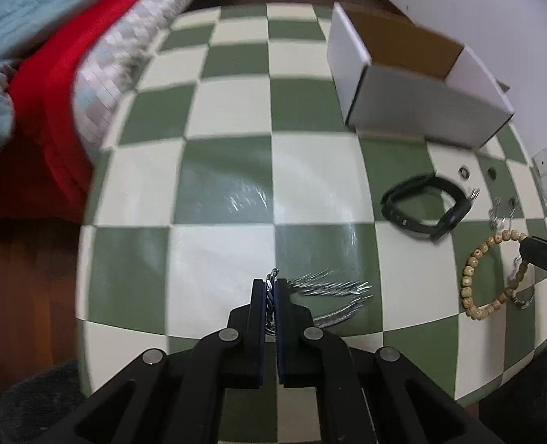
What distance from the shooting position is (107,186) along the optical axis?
0.178 meters

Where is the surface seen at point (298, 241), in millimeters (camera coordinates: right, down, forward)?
(17, 13, 165)

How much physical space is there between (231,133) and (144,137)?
0.084 meters

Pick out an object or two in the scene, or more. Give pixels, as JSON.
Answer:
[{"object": "thick silver chain bracelet", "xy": [329, 290]}]

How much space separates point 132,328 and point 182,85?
232mm

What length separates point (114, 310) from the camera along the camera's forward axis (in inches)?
5.73

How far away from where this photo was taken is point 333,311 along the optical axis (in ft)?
0.492

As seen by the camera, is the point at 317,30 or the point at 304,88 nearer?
the point at 304,88

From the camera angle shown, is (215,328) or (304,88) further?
(304,88)

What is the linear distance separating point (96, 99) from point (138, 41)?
15.1 cm

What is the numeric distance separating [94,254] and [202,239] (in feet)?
0.319

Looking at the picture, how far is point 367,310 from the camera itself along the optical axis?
150 millimetres

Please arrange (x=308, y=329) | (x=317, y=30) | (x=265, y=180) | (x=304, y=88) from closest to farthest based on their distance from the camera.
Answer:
(x=308, y=329)
(x=265, y=180)
(x=304, y=88)
(x=317, y=30)

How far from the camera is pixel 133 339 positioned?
140 millimetres

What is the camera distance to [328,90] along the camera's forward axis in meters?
0.212

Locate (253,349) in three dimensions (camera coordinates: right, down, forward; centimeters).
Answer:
(-0.6, 4.0, 6.9)

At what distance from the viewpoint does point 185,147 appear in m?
0.189

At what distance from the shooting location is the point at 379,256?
16.2 cm
